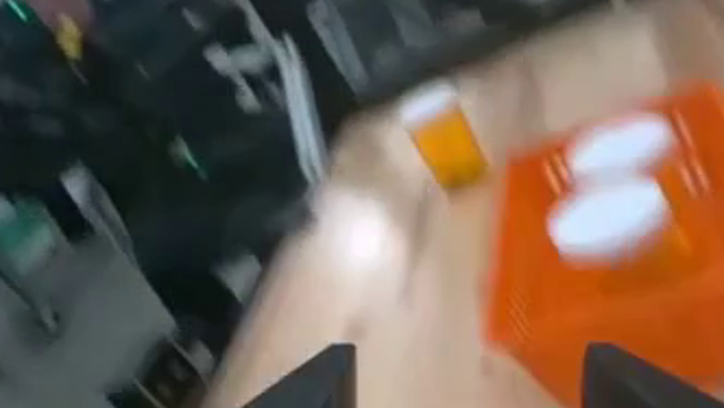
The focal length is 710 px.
Along the viewing direction, how far away is the basket at (666, 295)? Round it.
24 cm.
Along the viewing direction, how far away is the surface at (275, 3)? Round it.
74 cm.
Along the viewing direction, how far away is the surface at (670, 302)? Round it.
24 cm.
Along the viewing direction, how far away is the surface at (75, 62)? Round it.
81 cm.
Along the viewing direction, how far away is the surface at (698, 101)? Round it.
34 cm.
Along the viewing direction, how far away is the surface at (694, 99)? Round it.
34 cm.
